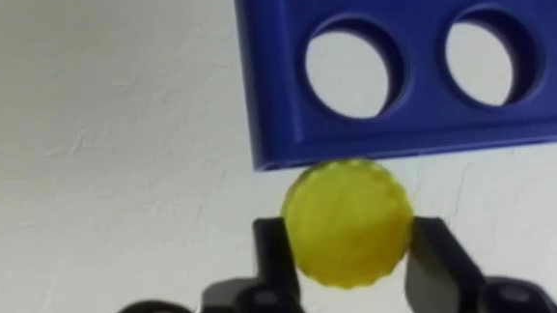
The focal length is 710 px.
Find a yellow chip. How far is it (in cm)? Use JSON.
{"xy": [347, 212], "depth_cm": 16.4}
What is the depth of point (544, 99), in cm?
17.3
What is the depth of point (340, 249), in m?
0.165
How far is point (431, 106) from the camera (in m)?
0.169
